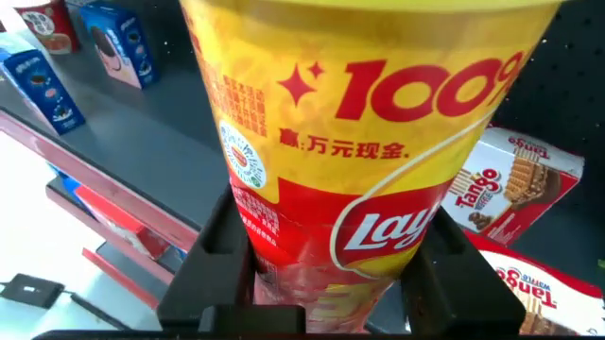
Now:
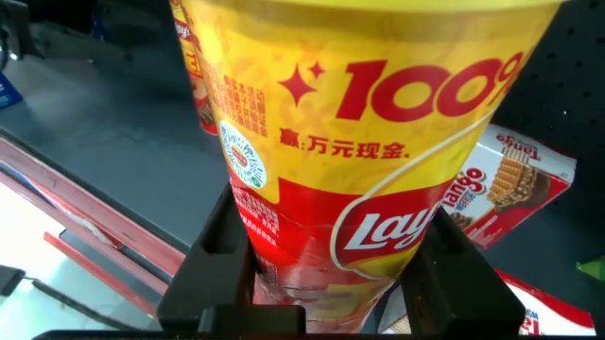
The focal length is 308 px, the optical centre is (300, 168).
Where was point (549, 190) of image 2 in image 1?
[560, 186]
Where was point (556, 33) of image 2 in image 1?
[557, 48]
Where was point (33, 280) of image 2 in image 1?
[71, 294]
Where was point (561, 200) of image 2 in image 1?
[580, 201]
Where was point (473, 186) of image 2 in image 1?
[489, 186]
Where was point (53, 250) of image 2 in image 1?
[89, 265]
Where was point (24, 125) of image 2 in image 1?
[87, 143]
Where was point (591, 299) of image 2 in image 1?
out of view
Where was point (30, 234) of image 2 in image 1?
[70, 250]
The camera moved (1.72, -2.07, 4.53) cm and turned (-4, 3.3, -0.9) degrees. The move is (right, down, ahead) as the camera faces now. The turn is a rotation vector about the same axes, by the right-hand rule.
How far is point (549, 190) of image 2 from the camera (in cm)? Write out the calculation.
Same point in image 1: (560, 186)
Lens distortion: small
Without the rotation = (560, 186) rotated by (4, -3.3, 0.9) degrees = (530, 168)
Shift in y = 168 - 190 = -22 px
Pixels from centre = 168 - 168 = 0 px
Depth = (focal length × move down - pixels from centre × move ahead) / shift = (308 × (-2.07) - 0 × 4.53) / (-22) = (-637.56 - 0) / (-22) = -637.56 / (-22) = 29.0 cm
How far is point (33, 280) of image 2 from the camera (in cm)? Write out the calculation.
Same point in image 1: (71, 294)
Lens distortion: small
Without the rotation = (71, 294) rotated by (4, -3.3, 0.9) degrees = (47, 271)
Shift in x = 47 - 33 = 14 px
Pixels from centre = 47 - 300 = -253 px
Depth = (focal length × move right - pixels from centre × move ahead) / shift = (308 × 1.72 - (-253) × 4.53) / 14 = (529.76 - (-1146.09)) / 14 = 1675.85 / 14 = 119.7 cm
